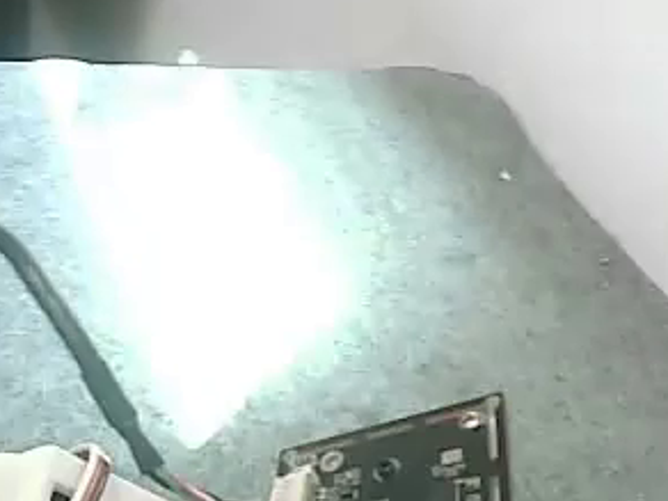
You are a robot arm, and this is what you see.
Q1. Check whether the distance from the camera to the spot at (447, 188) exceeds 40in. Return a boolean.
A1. false

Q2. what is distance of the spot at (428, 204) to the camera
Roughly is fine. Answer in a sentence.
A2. I'd say 25in.

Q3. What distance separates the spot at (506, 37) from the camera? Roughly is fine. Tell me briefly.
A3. 31in.

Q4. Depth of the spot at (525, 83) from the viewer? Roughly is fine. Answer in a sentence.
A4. I'd say 31in.

